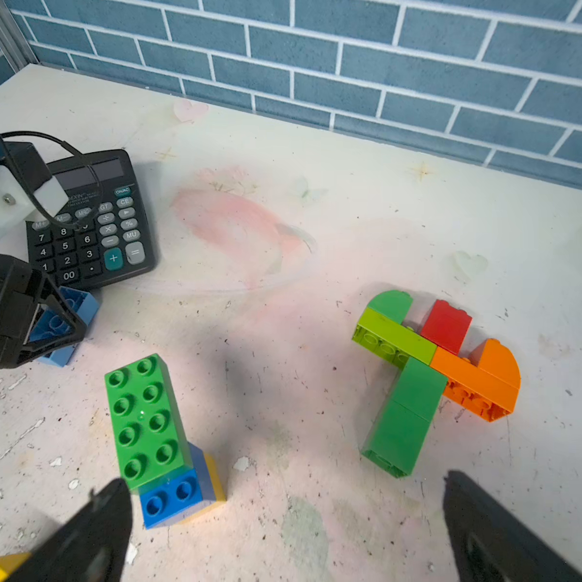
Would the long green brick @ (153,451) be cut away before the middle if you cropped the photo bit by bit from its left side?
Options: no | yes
yes
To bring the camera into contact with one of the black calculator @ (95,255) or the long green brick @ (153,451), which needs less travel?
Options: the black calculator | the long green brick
the long green brick
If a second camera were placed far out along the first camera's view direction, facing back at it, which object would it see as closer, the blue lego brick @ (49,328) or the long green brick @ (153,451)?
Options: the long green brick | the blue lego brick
the blue lego brick
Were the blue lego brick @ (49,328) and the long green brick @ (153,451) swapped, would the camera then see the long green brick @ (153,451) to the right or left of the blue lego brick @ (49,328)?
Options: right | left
left
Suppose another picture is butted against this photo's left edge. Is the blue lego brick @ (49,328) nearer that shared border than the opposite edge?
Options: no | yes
yes
